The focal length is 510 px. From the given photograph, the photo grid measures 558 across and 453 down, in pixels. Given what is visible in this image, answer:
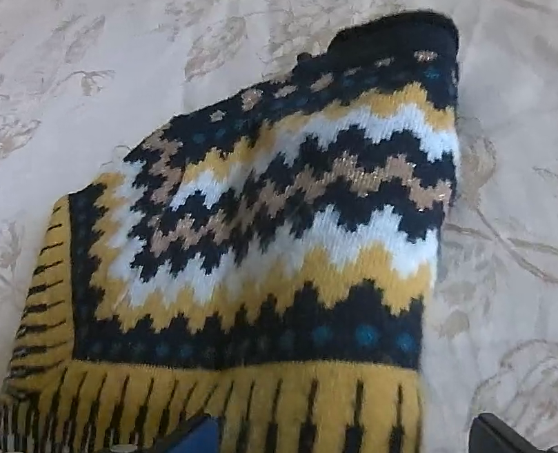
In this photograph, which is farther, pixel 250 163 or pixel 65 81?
pixel 65 81

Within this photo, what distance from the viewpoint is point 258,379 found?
17.6 cm

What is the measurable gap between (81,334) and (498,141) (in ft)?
0.714

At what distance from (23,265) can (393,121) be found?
0.987 ft

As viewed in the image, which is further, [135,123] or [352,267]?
[135,123]

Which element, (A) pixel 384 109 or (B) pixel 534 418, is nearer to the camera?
(B) pixel 534 418

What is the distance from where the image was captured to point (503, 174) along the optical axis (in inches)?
7.99

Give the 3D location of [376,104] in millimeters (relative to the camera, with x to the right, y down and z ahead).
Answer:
(40, -53, 214)

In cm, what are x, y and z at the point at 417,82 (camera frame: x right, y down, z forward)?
(5.9, -6.5, 21.6)

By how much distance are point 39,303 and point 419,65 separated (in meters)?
0.232

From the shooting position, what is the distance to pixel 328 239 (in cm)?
18.9

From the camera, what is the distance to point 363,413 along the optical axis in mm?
154

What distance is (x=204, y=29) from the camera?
0.372 m

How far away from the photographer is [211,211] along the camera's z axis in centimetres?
24.2

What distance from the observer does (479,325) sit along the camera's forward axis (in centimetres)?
18.3

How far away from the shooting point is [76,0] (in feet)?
1.863

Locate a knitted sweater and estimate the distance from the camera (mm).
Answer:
[270,238], 206 mm
